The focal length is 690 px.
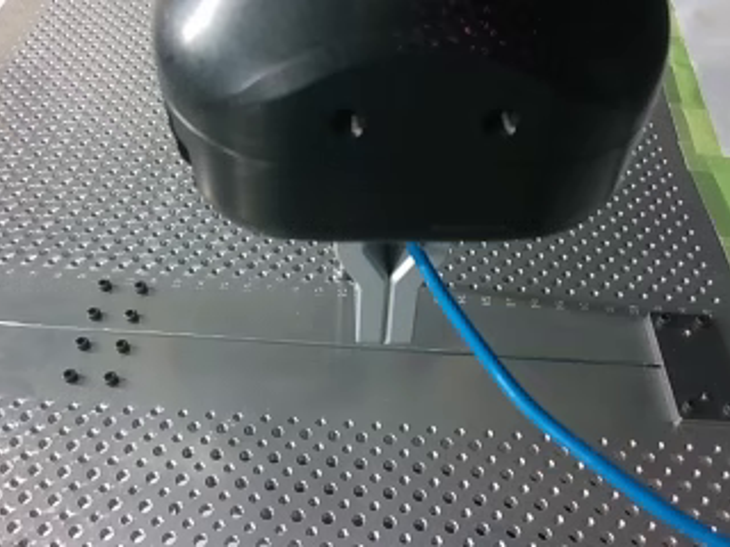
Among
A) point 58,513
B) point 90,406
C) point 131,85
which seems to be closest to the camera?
point 58,513

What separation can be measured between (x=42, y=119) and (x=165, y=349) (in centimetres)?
34.0

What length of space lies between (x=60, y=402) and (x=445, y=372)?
0.286 metres

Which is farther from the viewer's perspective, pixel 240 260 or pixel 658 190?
pixel 658 190

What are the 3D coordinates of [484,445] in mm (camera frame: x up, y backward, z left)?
(-121, -489, -84)

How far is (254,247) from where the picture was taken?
1.996ft

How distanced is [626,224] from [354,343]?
0.942 feet

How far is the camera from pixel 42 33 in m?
0.824

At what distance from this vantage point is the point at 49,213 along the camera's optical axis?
2.042ft

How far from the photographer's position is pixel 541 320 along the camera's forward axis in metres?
0.569

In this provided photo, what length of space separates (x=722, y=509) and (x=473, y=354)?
193mm

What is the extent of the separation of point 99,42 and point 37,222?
0.306m

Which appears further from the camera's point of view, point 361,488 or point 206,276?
point 206,276

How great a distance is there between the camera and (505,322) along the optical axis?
566 millimetres

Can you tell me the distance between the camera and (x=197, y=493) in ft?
1.495

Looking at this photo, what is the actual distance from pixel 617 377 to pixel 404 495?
19.4cm

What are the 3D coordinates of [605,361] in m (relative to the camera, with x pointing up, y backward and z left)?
(-0.068, -0.546, -0.186)

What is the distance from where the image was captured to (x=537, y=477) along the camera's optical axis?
481 mm

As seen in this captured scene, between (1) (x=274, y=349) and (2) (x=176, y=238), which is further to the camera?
(2) (x=176, y=238)

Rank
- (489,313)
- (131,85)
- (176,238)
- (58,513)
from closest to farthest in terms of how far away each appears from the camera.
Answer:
1. (58,513)
2. (489,313)
3. (176,238)
4. (131,85)

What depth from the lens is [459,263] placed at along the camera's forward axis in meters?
0.608

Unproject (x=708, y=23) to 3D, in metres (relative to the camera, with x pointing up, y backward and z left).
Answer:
(0.314, -0.907, -0.431)

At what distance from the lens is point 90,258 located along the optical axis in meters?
0.588
